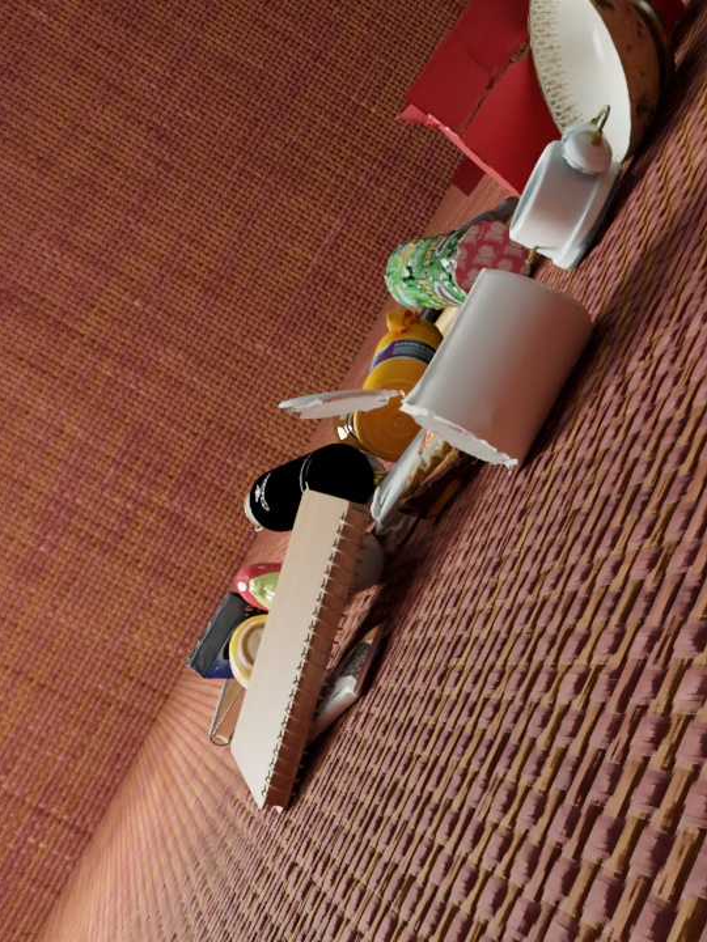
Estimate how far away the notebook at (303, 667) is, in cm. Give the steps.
Opposite edges: (342, 498), (255, 801)
Actual size parallel to the image plane ≈ 22.5 cm
Size in the image = √((342 - 255)² + (801 - 498)²) = 315 px
Focal length ≈ 1200 px
Depth = focal length × actual size / size in the image = 1200 × 22.5 / 315 = 85.7 cm
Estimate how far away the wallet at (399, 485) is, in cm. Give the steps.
Opposite edges: (412, 439), (395, 543)
Actual size parallel to the image plane ≈ 8.4 cm
Size in the image = √((412 - 395)² + (543 - 439)²) = 105 px
Depth = focal length × actual size / size in the image = 1200 × 8.4 / 105 = 96.0 cm
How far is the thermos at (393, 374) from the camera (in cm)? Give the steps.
Opposite edges: (419, 311), (368, 453)
Actual size parallel to the image plane ≈ 14.2 cm
Size in the image = √((419 - 368)² + (453 - 311)²) = 151 px
Depth = focal length × actual size / size in the image = 1200 × 14.2 / 151 = 112.8 cm
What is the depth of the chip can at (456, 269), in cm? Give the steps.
Opposite edges: (387, 289), (528, 250)
Actual size parallel to the image plane ≈ 13.6 cm
Size in the image = √((528 - 387)² + (289 - 250)²) = 146 px
Depth = focal length × actual size / size in the image = 1200 × 13.6 / 146 = 111.8 cm
